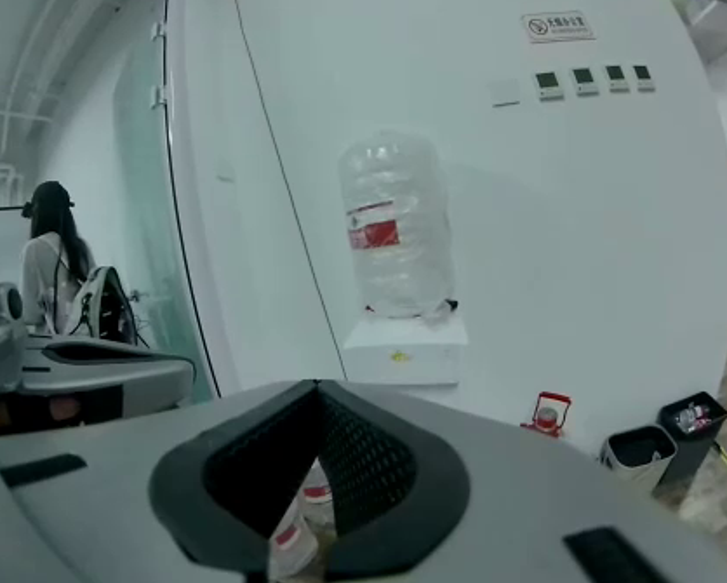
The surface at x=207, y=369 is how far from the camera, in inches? 31.1 in
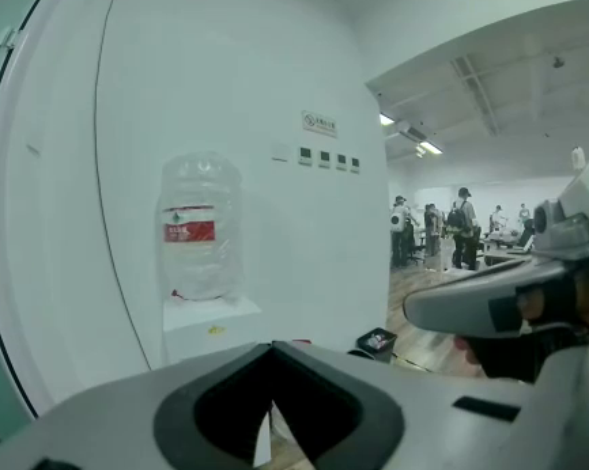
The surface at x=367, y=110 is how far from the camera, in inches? 54.5 in
